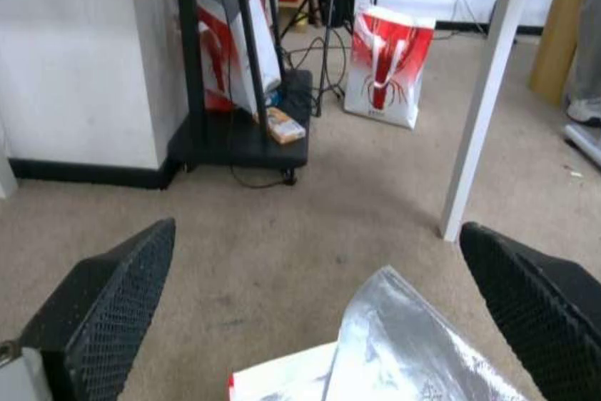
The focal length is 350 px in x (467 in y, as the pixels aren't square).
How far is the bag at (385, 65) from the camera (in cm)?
129.2
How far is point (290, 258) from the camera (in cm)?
83.7
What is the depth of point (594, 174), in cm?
117.6
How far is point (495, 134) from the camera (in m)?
1.370
